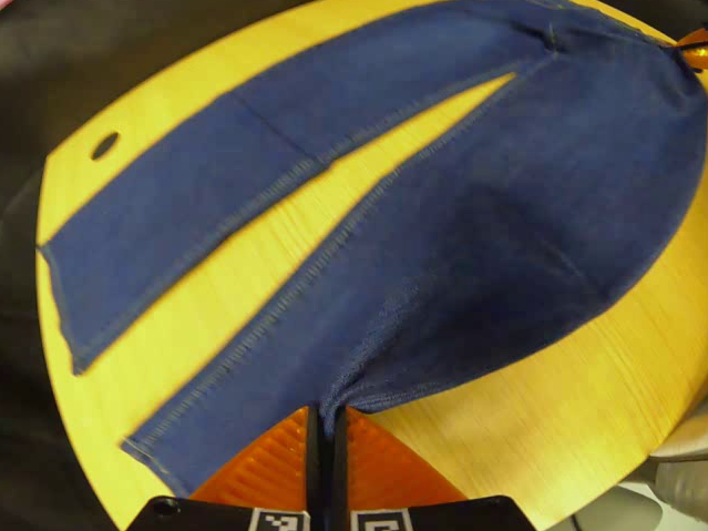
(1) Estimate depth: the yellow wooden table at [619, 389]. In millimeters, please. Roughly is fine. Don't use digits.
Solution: One hundred sixty-seven millimetres.
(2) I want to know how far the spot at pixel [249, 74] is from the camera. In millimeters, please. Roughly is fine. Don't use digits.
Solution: Three hundred seventy-two millimetres.
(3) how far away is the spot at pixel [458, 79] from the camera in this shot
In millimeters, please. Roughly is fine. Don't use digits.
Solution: Three hundred eight millimetres.
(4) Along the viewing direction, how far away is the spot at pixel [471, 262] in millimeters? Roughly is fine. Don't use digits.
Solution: Two hundred twenty millimetres.
